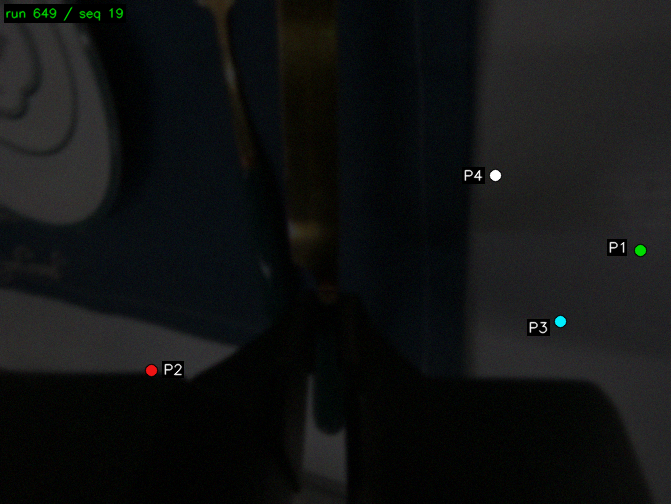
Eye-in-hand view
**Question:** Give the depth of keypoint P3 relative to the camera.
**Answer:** The camera sees keypoint P3 at a depth of 6.1in.

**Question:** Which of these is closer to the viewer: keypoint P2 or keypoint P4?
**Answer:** Of keypoint P4 and keypoint P2, the one nearer the lens is keypoint P4.

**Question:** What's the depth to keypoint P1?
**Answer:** Measured from the camera, keypoint P1 is 5.1in away.

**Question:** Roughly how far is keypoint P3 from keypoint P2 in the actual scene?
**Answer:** The estimated distance from keypoint P2 to keypoint P3 is 11.7in.

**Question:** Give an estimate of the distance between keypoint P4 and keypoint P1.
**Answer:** A string stretched from keypoint P4 to keypoint P1 would measure 2.0in.

